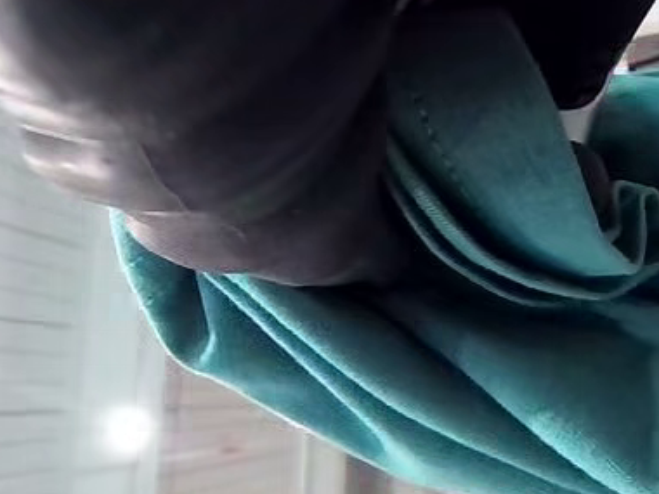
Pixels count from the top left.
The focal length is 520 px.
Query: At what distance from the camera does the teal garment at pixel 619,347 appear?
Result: Along the camera's viewing axis, the teal garment at pixel 619,347 is 7.5 cm out.
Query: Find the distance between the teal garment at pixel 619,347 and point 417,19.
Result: The distance from the teal garment at pixel 619,347 to point 417,19 is 5.4 cm.
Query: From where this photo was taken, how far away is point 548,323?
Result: Relative to the camera, point 548,323 sits at a depth of 7.6 cm.
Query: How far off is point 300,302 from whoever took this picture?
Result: Point 300,302 lies at roughly 7.4 cm from the camera.
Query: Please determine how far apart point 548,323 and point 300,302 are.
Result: distance from point 548,323 to point 300,302 is roughly 3.7 cm
